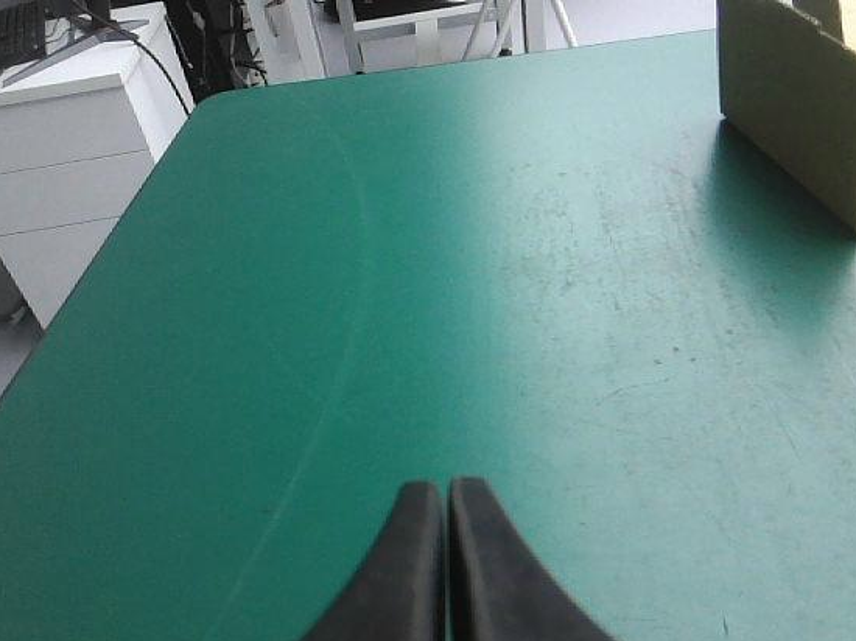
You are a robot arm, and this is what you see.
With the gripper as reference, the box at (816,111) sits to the right.
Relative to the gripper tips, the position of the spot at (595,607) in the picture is lower.
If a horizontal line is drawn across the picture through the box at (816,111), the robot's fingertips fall below it.
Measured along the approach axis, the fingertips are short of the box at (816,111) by 36 cm.
